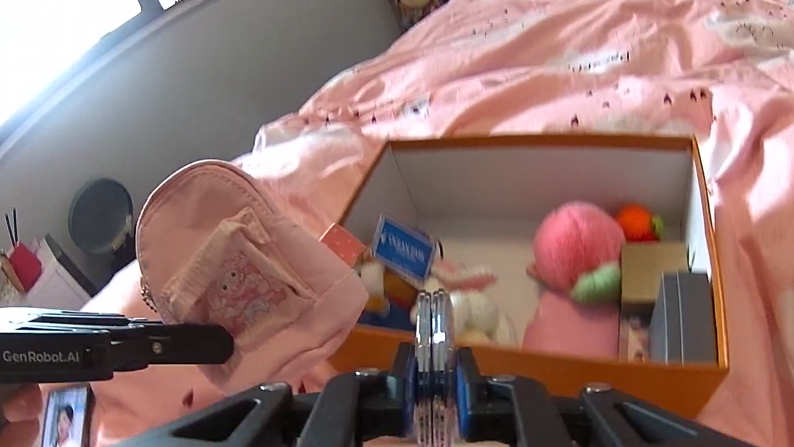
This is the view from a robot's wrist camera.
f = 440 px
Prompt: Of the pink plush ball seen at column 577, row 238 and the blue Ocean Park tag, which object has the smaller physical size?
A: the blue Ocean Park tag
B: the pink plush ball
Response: A: the blue Ocean Park tag

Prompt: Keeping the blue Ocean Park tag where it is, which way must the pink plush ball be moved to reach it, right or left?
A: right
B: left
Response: B: left

